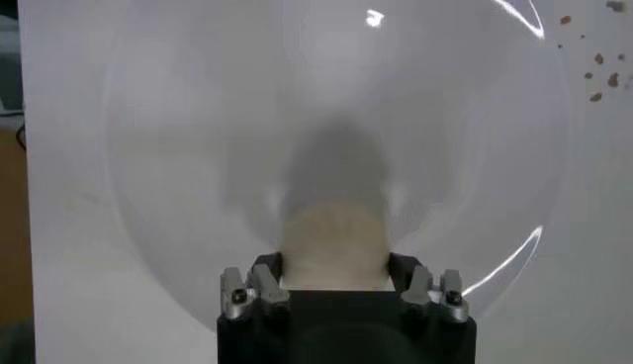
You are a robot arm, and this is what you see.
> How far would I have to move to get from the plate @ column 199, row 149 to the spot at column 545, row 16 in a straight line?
roughly 11.2in
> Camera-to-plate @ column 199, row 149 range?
roughly 9.4in
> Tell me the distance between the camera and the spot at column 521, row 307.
roughly 10.2in
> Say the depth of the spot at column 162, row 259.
roughly 9.1in
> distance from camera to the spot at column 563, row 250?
roughly 10.2in
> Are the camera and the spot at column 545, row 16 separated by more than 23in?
no
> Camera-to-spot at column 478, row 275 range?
roughly 9.7in
